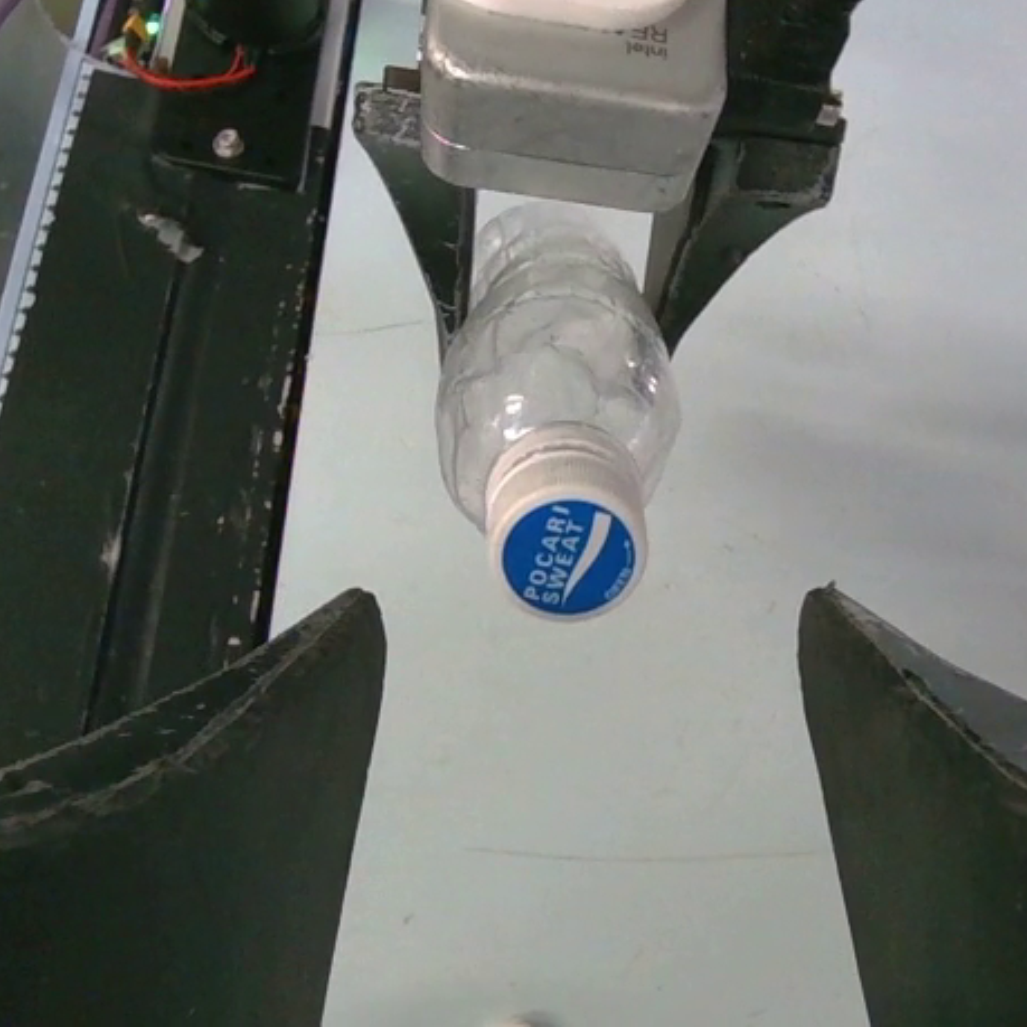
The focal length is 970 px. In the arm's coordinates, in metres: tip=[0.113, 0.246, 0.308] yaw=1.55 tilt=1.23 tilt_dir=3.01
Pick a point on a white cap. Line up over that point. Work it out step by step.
White cap: pixel (567, 540)
Going straight down, the gripper lands at: (406, 748)
Gap right in the picture: about 0.002 m
Gap up in the picture: about 0.016 m
Picture right, in the arm's axes = (cos(yaw), sin(yaw)) = (cos(1.55), sin(1.55)) = (0.021, 1.000)
Picture up, in the arm's axes = (-sin(yaw), cos(yaw)) = (-1.000, 0.021)
Move = gap right * picture right + gap up * picture up = 0.002 * (0.021, 1.000) + 0.016 * (-1.000, 0.021) = (-0.016, 0.002) m
Goal = tip + move = (0.113, 0.246) + (-0.016, 0.002) = (0.097, 0.248) m
Distance to move = sqrt((-0.016)^2 + 0.002^2) = 0.016 m
Lined up before moving (within 0.02 m)? 0.016 < 0.02, so yes
